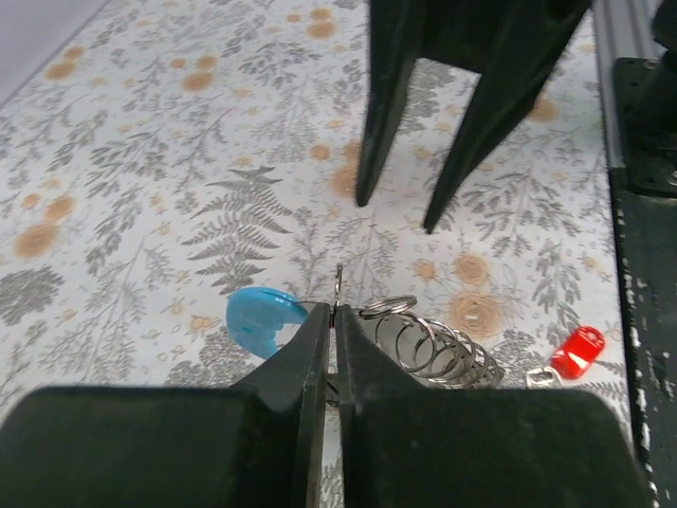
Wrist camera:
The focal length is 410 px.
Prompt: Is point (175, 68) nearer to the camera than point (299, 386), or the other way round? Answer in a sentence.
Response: It looks like point (299, 386) is nearer.

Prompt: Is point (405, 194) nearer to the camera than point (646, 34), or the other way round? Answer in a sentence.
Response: It looks like point (405, 194) is nearer.

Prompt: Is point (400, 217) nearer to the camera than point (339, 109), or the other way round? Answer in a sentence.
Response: It looks like point (400, 217) is nearer.

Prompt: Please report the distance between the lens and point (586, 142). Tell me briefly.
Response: Around 41.1 cm.

